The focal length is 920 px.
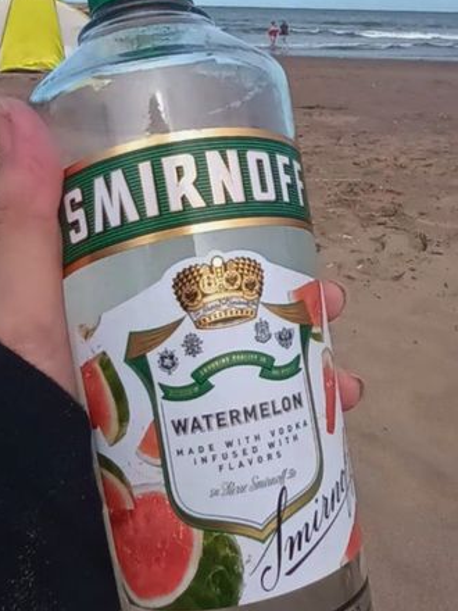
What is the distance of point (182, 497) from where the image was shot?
1258 mm

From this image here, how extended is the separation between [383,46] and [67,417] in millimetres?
26067

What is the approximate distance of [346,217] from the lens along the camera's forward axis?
188 inches

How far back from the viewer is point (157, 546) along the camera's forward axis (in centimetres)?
127

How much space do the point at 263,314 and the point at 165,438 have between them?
0.69 ft

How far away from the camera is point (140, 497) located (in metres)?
1.28

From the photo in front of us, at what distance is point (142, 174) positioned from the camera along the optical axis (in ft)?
4.23

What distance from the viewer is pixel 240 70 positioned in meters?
1.51

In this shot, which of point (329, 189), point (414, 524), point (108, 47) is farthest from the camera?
point (329, 189)

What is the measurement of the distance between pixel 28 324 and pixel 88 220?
184 millimetres

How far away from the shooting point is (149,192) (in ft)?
4.22

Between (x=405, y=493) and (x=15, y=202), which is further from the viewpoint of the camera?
(x=405, y=493)

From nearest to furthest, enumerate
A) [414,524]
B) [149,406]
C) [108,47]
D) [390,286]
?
[149,406] < [108,47] < [414,524] < [390,286]

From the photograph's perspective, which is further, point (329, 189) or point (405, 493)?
point (329, 189)

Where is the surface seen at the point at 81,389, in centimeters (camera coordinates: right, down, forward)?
(-21, 12, 136)

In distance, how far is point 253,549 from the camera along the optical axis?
4.13 feet

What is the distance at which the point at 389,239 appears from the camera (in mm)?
4393

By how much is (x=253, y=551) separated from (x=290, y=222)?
464mm

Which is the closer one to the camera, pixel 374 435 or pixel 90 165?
pixel 90 165

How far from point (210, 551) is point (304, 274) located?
0.41 m

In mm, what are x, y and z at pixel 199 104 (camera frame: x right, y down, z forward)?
(-47, -320, 1462)

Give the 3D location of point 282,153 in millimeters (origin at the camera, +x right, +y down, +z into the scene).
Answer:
(81, -229, 1379)

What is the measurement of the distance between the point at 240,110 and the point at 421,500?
136cm
